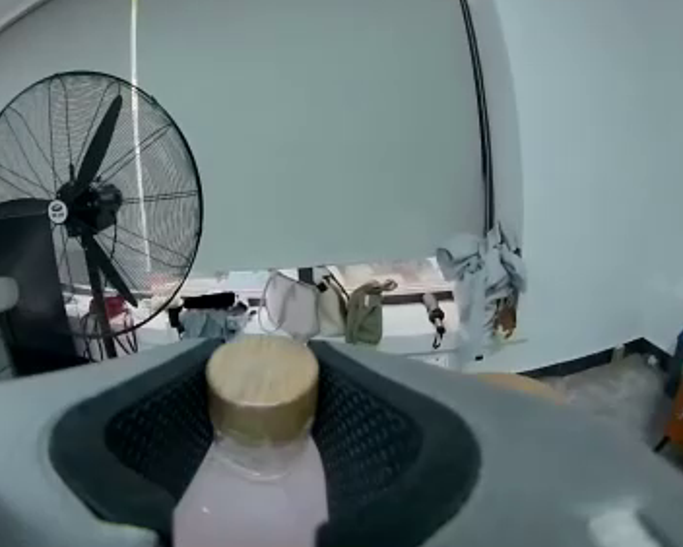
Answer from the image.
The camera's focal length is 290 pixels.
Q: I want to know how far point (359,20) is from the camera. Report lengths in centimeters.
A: 103.1 cm
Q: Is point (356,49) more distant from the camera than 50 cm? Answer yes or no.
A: yes
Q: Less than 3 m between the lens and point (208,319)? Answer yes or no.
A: yes
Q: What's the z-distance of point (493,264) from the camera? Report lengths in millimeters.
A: 1125 mm
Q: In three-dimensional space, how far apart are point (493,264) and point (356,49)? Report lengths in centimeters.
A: 107.2 cm
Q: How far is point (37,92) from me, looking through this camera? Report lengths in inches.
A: 16.0 in
